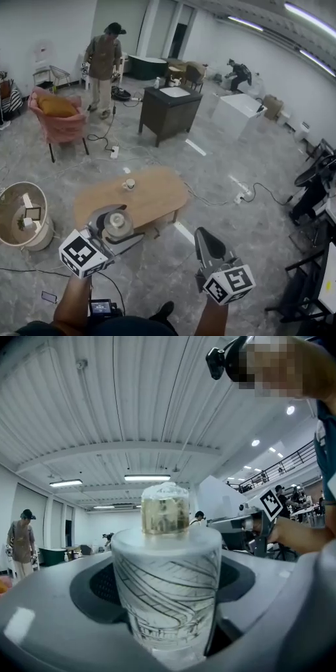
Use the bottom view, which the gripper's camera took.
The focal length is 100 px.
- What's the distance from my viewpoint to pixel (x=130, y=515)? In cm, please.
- 555.3 centimetres
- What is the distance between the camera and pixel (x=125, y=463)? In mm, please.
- 2308 millimetres
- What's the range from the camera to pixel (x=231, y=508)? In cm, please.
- 365.6 centimetres
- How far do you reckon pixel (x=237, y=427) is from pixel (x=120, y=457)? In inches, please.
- 102.2 inches
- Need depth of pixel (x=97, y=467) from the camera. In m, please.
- 2.231 metres
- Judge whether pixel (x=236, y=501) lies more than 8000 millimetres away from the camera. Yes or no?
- no
